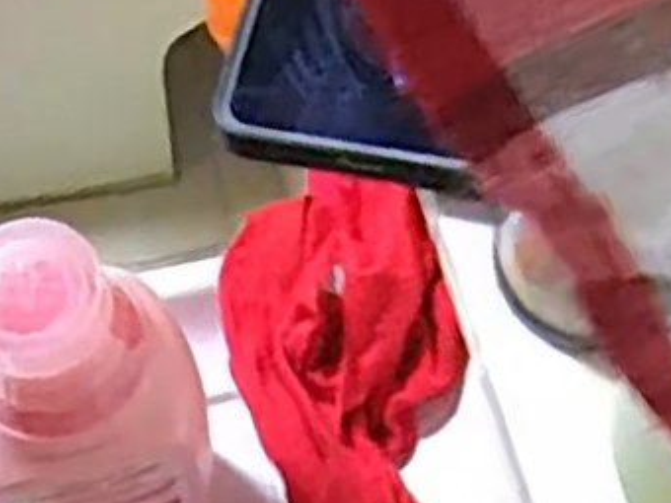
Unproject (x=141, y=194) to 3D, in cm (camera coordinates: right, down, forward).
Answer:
(-21.9, -6.4, 146.1)

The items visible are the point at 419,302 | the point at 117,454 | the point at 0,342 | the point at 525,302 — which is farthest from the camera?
the point at 419,302

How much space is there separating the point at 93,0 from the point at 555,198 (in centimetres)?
109.6

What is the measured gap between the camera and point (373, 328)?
22.55 inches

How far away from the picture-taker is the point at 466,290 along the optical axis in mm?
334

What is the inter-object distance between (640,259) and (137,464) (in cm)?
33.0

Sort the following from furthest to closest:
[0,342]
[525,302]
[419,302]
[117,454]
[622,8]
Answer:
[419,302] > [117,454] > [0,342] > [525,302] > [622,8]

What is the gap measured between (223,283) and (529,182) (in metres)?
0.480

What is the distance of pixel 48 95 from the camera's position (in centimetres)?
131.1

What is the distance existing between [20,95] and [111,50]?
0.114 meters

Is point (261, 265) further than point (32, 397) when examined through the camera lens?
Yes

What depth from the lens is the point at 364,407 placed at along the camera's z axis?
1.938 feet

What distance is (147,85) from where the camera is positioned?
52.48 inches

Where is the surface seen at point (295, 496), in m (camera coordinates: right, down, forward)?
(-0.018, 0.105, 0.566)

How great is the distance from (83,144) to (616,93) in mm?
1325

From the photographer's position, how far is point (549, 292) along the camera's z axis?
317 millimetres

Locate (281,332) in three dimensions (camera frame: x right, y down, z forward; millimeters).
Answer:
(-24, 36, 587)

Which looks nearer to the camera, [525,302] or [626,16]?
[626,16]

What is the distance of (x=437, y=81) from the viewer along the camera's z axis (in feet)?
0.425

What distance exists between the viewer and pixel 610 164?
0.422 feet

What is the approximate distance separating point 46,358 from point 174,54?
0.963m

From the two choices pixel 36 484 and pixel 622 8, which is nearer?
pixel 622 8

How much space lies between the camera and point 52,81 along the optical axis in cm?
128.7
